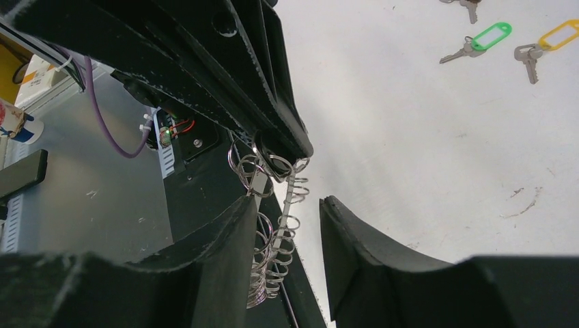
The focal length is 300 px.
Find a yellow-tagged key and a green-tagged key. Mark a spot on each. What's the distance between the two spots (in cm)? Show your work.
Yellow-tagged key: pixel (561, 35), depth ~ 33.3 cm
Green-tagged key: pixel (497, 32), depth ~ 36.0 cm
Difference across the image ~ 5.5 cm
Depth difference = 36.0 - 33.3 = 2.7 cm
Total distance = sqrt(difference across the image**2 + depth difference**2) = sqrt(5.5**2 + 2.7**2) = 6.1 cm
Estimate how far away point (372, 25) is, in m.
0.436
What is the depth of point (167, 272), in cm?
4.6
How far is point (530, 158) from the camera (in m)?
0.298
